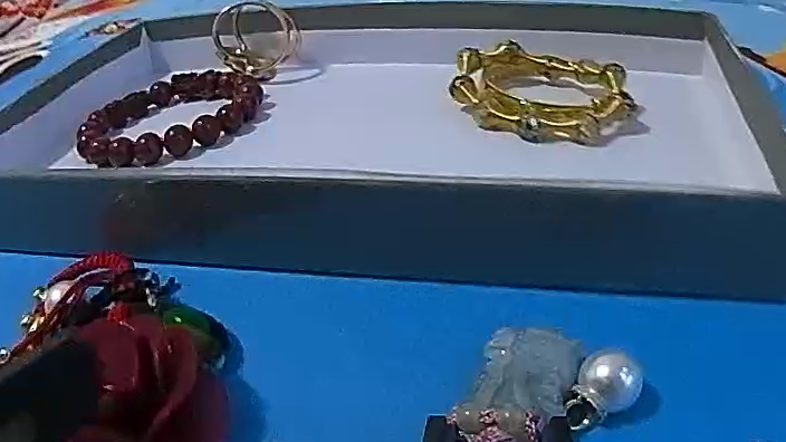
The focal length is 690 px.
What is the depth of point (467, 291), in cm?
17.7
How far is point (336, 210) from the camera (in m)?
0.17
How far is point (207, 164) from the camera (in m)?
0.24
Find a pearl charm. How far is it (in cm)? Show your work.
Position in the image: (612, 380)
Edges: (566, 403), (640, 366)
Size in the image = √((640 − 566)² + (403 − 366)²) = 83 px
Physical size ≈ 1.7 cm
Distance from the camera = focal length × physical size / size in the image = 690 × 1.7 / 83 = 14.1 cm
